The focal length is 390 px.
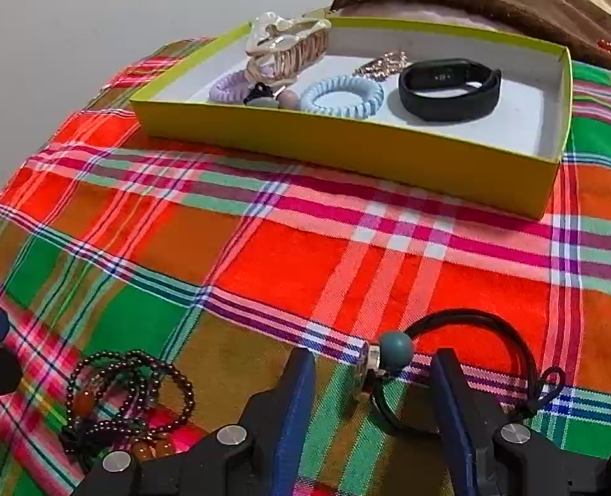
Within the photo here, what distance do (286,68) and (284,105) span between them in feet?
0.170

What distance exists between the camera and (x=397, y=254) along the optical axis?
0.156 metres

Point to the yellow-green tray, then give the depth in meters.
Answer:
[353, 146], 0.180 meters

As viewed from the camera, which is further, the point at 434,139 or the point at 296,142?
the point at 296,142

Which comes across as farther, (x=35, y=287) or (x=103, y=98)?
(x=103, y=98)

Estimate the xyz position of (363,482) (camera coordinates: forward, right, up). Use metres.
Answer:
(0.103, 0.015, -0.071)

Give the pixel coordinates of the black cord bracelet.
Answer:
(459, 367)

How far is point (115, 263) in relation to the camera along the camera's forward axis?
19.1cm

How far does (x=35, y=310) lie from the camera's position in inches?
7.32

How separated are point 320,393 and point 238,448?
0.055 m

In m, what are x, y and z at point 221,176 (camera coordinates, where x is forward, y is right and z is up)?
(0.215, -0.048, 0.040)

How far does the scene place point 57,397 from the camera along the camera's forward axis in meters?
0.146

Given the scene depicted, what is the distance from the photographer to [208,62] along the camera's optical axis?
30.8 cm

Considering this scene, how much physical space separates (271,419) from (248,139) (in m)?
0.168

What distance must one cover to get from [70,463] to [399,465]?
13.1 centimetres

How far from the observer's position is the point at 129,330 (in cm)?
16.1

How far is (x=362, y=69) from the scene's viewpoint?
0.257m

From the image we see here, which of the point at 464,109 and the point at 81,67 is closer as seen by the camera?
the point at 464,109

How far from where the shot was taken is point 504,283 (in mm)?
136
